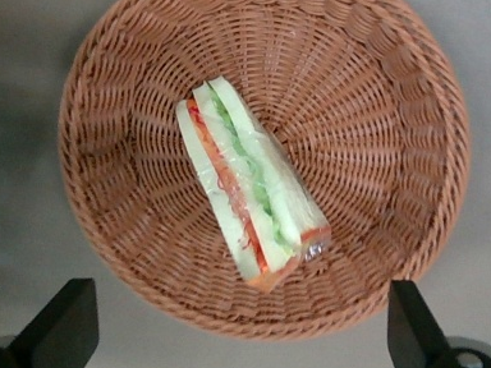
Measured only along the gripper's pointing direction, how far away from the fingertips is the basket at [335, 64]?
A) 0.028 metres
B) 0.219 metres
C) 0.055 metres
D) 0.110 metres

B)

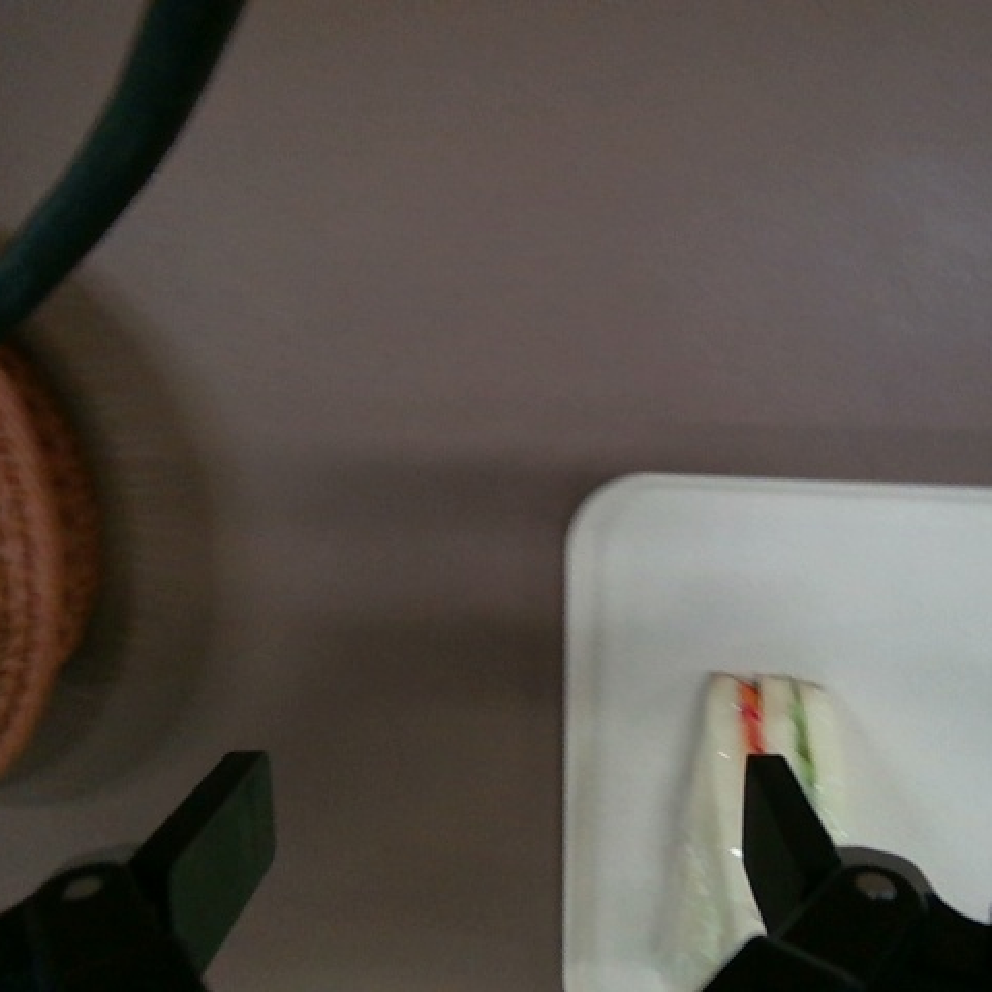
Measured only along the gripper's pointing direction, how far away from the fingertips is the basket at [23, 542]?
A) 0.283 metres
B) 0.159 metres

B)

